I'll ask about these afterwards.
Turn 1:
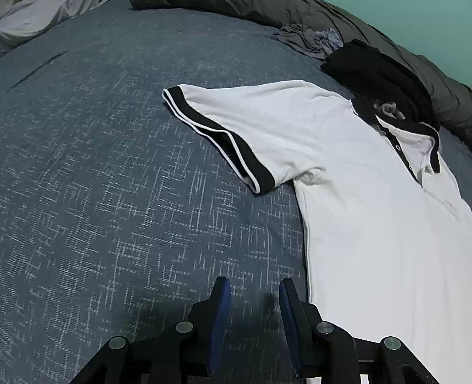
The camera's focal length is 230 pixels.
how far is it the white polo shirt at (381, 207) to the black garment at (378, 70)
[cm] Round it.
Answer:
The white polo shirt at (381, 207) and the black garment at (378, 70) are 38 cm apart.
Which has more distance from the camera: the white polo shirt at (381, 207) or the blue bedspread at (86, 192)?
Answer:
Of the blue bedspread at (86, 192) and the white polo shirt at (381, 207), the camera is farther from the white polo shirt.
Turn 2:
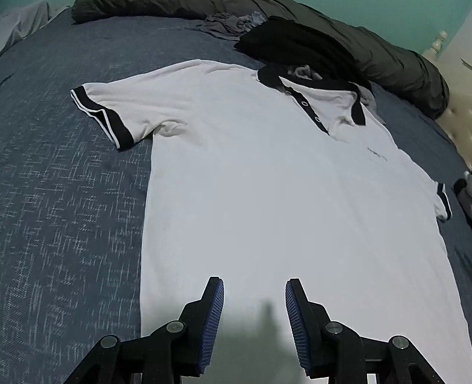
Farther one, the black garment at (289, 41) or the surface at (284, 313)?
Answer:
Comparing how far the black garment at (289, 41) and the surface at (284, 313) are from the camera, the farther is the black garment at (289, 41).
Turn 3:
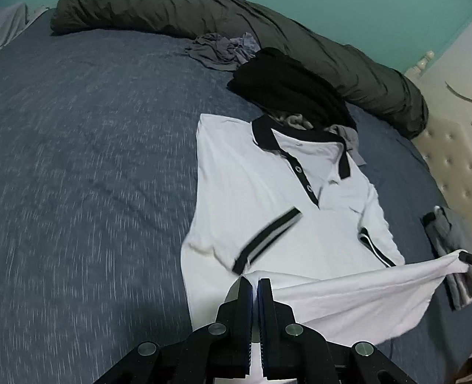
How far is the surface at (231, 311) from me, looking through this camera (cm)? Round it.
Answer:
From the lens, the surface at (231, 311) is about 9 cm away.
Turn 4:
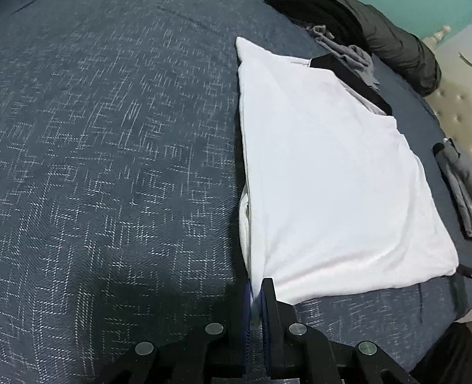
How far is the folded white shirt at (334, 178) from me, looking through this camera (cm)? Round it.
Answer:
The distance between the camera and the folded white shirt at (334, 178) comes out to 22 cm.
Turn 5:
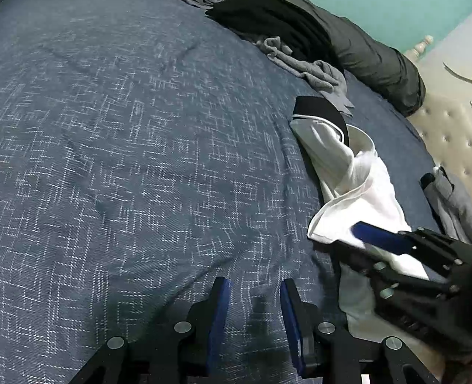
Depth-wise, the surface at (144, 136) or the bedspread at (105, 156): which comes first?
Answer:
Comparing the surface at (144, 136) and the bedspread at (105, 156), the smaller distance from the camera belongs to the bedspread at (105, 156).
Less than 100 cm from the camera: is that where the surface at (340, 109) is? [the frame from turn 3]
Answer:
yep
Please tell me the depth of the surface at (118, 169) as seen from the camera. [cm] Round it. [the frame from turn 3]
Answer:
The camera is separated from the surface at (118, 169) by 28 cm.
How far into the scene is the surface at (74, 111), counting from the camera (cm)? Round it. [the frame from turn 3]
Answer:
The surface at (74, 111) is at a depth of 31 cm.
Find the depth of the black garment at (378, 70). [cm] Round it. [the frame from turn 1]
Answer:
From the lens, the black garment at (378, 70) is about 38 cm away.
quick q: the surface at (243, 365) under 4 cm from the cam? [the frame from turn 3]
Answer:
nope
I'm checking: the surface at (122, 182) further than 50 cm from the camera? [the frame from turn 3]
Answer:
nope
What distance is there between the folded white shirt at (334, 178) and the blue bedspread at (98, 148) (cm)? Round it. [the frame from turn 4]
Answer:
The folded white shirt at (334, 178) and the blue bedspread at (98, 148) sit about 21 cm from each other.
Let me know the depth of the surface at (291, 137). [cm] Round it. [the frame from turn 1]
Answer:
The estimated depth of the surface at (291, 137) from the camera is 22 cm.
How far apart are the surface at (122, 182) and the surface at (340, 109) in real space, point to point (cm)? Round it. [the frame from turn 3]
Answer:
Straight-line distance, the surface at (122, 182) to the surface at (340, 109): 54 cm.
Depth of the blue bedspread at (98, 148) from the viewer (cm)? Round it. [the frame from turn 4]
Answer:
Measured from the camera, the blue bedspread at (98, 148) is 14 cm away.
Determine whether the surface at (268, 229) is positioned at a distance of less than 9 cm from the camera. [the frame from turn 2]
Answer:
nope
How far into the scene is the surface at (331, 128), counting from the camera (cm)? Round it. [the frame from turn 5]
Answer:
In camera coordinates, the surface at (331, 128) has a depth of 22 cm.
